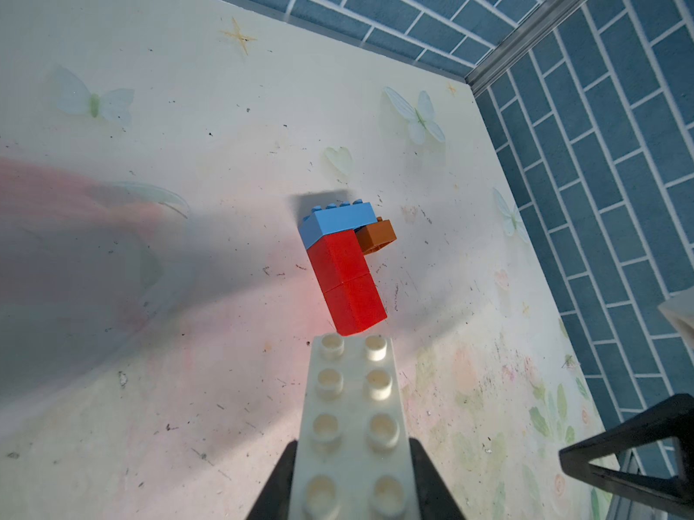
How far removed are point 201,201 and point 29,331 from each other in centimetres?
11.4

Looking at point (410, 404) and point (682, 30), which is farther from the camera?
point (682, 30)

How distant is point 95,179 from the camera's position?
187 millimetres

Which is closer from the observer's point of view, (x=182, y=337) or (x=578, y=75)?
(x=182, y=337)

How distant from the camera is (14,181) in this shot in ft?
0.54

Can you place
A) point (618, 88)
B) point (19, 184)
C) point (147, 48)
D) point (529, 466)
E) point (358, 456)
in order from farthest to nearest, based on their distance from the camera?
point (618, 88)
point (529, 466)
point (147, 48)
point (19, 184)
point (358, 456)

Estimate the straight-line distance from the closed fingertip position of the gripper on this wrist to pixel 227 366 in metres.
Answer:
0.13

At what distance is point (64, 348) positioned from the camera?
0.506ft

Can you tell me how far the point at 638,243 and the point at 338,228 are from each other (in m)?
0.55

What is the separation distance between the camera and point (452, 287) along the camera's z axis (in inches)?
14.02

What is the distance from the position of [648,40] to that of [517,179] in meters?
0.24

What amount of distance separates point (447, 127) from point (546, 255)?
1.078 feet

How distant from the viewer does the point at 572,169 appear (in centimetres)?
52.9

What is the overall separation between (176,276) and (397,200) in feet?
0.78

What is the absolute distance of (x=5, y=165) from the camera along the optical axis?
16.6cm

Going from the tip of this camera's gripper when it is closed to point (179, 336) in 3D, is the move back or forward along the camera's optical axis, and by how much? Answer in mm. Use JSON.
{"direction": "forward", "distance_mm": 91}

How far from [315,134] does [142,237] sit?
183 millimetres

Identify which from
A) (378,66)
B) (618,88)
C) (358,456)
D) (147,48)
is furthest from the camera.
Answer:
(618,88)

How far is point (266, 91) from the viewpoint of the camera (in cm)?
28.4

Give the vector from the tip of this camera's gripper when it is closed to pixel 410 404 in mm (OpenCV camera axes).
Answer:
(58, 71, 174)

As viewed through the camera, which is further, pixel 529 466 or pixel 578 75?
pixel 578 75

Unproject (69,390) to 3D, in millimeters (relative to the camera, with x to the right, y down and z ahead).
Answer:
(-143, 63, 150)

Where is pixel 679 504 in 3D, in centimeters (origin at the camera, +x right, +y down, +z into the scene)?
(17.5, 12.0, 14.2)

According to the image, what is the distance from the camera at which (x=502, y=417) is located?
1.109ft

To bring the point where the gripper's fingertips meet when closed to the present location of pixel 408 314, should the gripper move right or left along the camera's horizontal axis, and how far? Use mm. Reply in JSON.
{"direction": "right", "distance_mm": 62}

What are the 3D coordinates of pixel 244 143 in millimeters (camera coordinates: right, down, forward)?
(-86, -90, 253)

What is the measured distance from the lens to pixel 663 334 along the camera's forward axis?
1.551 ft
